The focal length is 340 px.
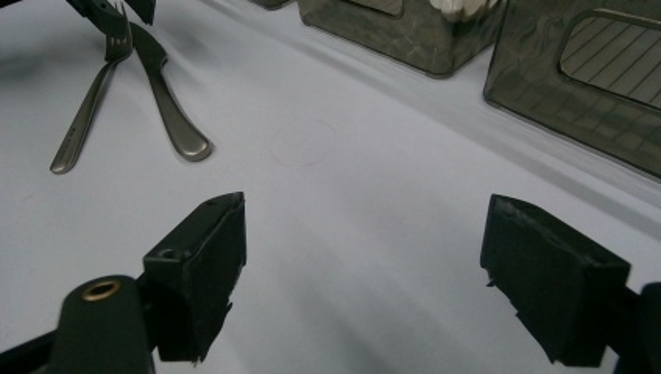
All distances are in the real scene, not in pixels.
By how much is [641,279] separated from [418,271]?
0.258 ft

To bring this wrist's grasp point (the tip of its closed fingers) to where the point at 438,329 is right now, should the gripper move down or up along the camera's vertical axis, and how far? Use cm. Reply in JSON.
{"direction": "down", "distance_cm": 4.6}

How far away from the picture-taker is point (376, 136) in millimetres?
192

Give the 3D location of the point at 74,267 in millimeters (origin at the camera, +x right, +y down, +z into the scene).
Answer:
(-123, 39, 162)

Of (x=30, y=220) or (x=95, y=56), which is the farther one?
(x=95, y=56)

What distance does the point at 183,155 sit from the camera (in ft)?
0.660

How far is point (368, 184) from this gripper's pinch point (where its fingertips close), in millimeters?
60

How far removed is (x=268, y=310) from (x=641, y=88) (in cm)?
23.1

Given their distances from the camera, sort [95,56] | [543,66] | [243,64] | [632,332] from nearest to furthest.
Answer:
[632,332], [543,66], [243,64], [95,56]

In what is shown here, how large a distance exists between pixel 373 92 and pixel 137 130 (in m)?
0.158

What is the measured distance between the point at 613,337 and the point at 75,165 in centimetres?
26.1

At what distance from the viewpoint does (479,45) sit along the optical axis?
8.76 inches

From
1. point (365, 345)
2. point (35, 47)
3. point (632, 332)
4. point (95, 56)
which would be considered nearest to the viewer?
point (632, 332)

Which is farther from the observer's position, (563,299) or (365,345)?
(365,345)

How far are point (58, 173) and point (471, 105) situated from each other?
253mm

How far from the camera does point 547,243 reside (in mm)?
72

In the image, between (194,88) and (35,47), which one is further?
(35,47)

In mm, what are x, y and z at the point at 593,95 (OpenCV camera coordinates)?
(119, -41, 152)

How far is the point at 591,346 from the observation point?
0.065m

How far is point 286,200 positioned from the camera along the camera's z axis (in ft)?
0.562

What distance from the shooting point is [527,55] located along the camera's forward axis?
16.5cm

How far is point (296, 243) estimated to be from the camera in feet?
0.506

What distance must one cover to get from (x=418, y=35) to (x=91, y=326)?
214 mm

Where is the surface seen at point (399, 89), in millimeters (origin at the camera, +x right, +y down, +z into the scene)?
(45, -62, 217)

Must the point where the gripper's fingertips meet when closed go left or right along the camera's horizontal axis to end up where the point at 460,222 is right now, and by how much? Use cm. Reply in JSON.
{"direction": "right", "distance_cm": 4.9}

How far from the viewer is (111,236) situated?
17.1cm

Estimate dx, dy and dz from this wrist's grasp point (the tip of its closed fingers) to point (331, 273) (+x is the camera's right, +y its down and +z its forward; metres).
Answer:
(-0.008, 0.030, 0.031)
